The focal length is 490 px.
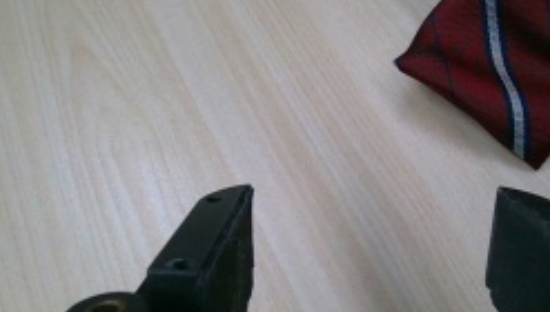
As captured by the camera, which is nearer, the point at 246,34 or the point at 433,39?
the point at 433,39

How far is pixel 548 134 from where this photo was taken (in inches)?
5.95

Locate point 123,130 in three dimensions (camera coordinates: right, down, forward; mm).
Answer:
(-62, -10, 208)

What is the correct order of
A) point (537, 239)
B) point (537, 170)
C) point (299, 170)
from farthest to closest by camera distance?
point (299, 170)
point (537, 170)
point (537, 239)

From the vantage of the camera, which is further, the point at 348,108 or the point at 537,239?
the point at 348,108

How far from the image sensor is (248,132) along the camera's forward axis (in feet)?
0.63

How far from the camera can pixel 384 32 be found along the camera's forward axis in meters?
0.19

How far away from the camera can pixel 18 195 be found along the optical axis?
210mm

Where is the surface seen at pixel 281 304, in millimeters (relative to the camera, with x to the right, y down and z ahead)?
(2, 51, 165)

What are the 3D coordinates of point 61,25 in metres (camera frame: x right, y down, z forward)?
(-0.098, -0.060, 0.238)

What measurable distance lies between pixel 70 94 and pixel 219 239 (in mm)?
166

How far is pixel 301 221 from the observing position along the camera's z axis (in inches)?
6.81

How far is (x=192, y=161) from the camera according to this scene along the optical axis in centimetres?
19.4

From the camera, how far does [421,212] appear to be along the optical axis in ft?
0.53

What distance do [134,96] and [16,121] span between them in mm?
56

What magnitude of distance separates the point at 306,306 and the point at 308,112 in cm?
7.3

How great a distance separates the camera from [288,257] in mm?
170

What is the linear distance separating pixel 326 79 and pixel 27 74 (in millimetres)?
138

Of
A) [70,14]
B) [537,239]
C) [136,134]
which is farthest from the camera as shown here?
[70,14]

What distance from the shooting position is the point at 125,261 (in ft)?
0.61

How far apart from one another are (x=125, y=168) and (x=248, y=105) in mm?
55

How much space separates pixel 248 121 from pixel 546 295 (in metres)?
0.14
